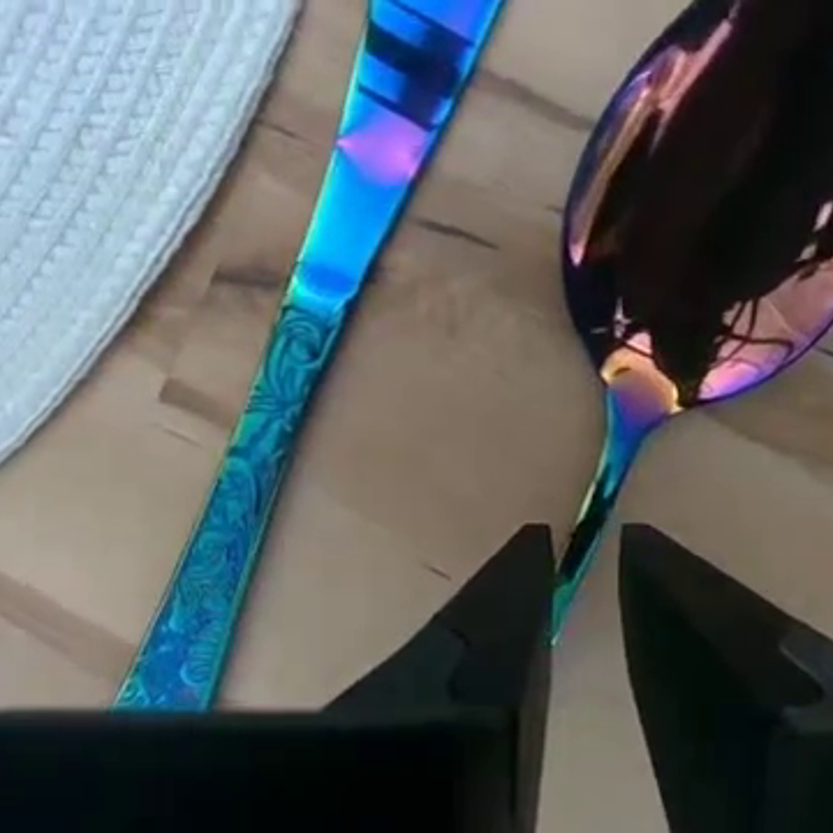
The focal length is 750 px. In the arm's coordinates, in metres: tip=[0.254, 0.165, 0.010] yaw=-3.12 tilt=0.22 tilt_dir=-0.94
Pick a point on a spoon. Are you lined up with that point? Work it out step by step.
Spoon: pixel (746, 153)
Spot straight below the gripper: (585, 524)
Gap right in the picture: about 0.021 m
Gap up in the picture: about 0.055 m
Picture right, in the arm's axes = (cos(yaw), sin(yaw)) = (cos(-3.12), sin(-3.12)) = (-1.000, -0.022)
Picture up, in the arm's axes = (-sin(yaw), cos(yaw)) = (0.022, -1.000)
Move = gap right * picture right + gap up * picture up = 0.021 * (-1.000, -0.022) + 0.055 * (0.022, -1.000) = (-0.020, -0.055) m
Goal = tip + move = (0.254, 0.165) + (-0.020, -0.055) = (0.234, 0.110) m
Length of the move = sqrt((-0.020)^2 + (-0.055)^2) = 0.059 m
Lined up (within 0.02 m)? 0.059 >= 0.02, so no
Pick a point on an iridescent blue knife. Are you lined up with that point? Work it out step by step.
Iridescent blue knife: pixel (426, 33)
Spot straight below the gripper: (585, 524)
Gap right in the picture: about -0.025 m
Gap up in the picture: about 0.075 m
Picture right, in the arm's axes = (cos(yaw), sin(yaw)) = (cos(-3.12), sin(-3.12)) = (-1.000, -0.022)
Picture up, in the arm's axes = (-sin(yaw), cos(yaw)) = (0.022, -1.000)
Move = gap right * picture right + gap up * picture up = -0.025 * (-1.000, -0.022) + 0.075 * (0.022, -1.000) = (0.027, -0.074) m
Goal = tip + move = (0.254, 0.165) + (0.027, -0.074) = (0.281, 0.091) m
Length of the move = sqrt(0.027^2 + (-0.074)^2) = 0.079 m
Lined up (within 0.02 m)? 0.079 >= 0.02, so no
